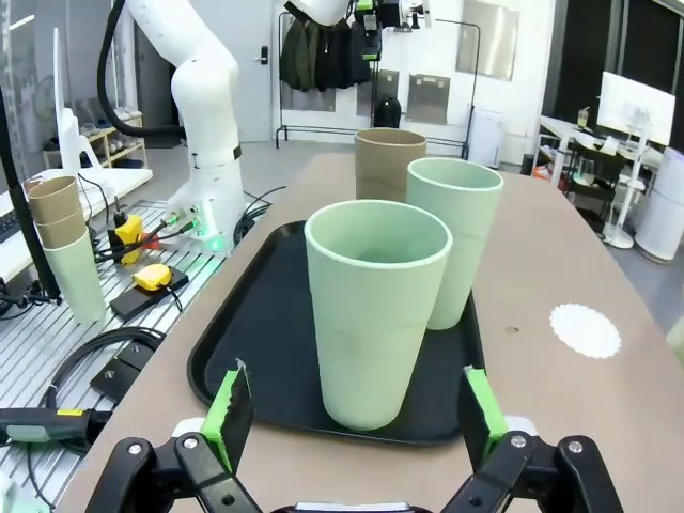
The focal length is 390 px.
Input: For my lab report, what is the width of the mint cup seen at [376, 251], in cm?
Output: 7.2 cm
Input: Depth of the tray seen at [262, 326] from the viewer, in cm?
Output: 38.3 cm
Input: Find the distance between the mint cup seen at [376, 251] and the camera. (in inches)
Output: 10.7 in
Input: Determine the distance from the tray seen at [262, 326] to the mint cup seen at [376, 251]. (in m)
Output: 0.168 m
